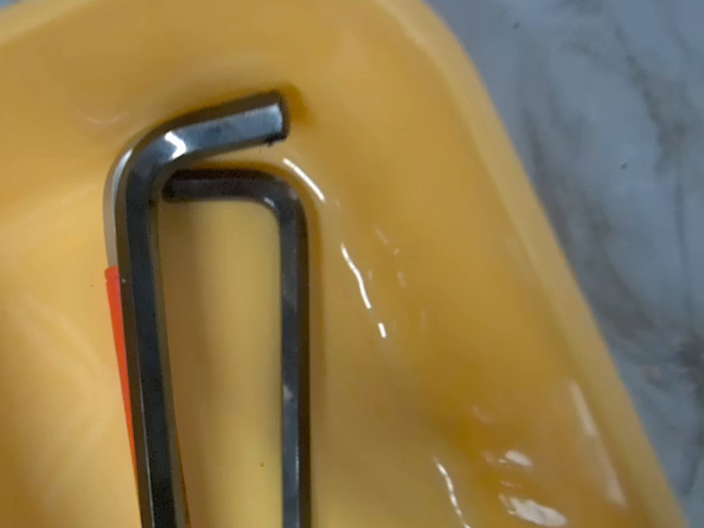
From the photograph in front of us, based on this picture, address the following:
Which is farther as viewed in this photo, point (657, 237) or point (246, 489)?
point (657, 237)

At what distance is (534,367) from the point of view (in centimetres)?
12.1

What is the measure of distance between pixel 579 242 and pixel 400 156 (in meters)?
0.079

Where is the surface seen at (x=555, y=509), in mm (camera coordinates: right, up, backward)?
(45, -54, -138)

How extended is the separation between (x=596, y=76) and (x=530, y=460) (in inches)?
4.50

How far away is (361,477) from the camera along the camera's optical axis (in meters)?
0.156

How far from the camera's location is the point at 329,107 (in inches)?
5.58

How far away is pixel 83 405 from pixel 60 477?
0.020 meters

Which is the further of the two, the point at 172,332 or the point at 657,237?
the point at 657,237

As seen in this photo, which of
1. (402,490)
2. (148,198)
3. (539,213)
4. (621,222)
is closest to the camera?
(539,213)

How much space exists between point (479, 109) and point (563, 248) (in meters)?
0.088

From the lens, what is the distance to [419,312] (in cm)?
16.1

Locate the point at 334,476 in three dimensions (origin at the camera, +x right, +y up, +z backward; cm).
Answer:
(-0.5, -5.7, -15.4)

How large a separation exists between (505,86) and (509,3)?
0.078 feet

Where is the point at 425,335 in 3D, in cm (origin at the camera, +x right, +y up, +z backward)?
(1.9, -1.9, -16.2)

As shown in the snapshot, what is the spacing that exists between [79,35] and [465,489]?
0.475 ft

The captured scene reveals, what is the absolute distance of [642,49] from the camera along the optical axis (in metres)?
0.200

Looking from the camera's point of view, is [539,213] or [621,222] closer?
[539,213]

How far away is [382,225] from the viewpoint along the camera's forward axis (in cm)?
15.9

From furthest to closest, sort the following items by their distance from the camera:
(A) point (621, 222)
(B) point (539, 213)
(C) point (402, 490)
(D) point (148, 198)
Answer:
(A) point (621, 222), (C) point (402, 490), (D) point (148, 198), (B) point (539, 213)

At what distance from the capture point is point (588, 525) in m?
0.128

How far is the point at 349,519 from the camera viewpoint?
153 millimetres

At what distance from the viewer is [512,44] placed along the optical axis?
191 millimetres
